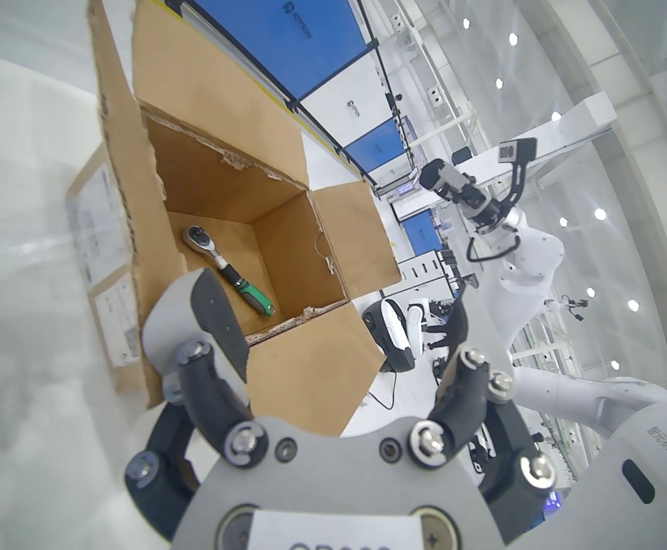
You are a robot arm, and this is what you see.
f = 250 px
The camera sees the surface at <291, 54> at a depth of 2.22 meters.
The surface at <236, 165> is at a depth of 0.32 meters.
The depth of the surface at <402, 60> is 5.54 meters.
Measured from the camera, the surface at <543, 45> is 4.82 meters away.
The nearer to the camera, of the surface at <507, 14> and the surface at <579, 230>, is the surface at <507, 14>.
